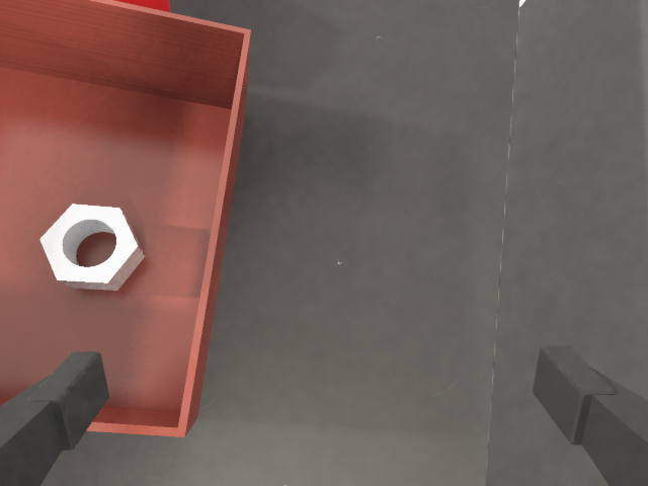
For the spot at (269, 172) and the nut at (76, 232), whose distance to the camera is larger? the spot at (269, 172)
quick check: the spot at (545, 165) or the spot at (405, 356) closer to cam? the spot at (405, 356)
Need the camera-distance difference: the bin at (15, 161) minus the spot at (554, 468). -25.6 centimeters
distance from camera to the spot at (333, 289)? 25.0 centimeters
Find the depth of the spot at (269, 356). 23.2 centimeters
